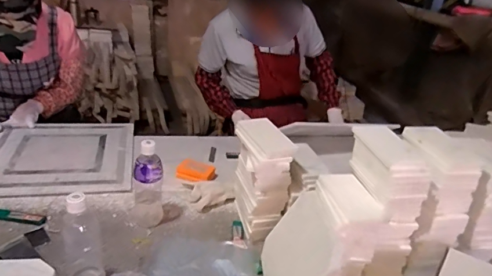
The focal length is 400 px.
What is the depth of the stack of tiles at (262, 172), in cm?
93.2
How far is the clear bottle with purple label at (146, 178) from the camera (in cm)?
90.6
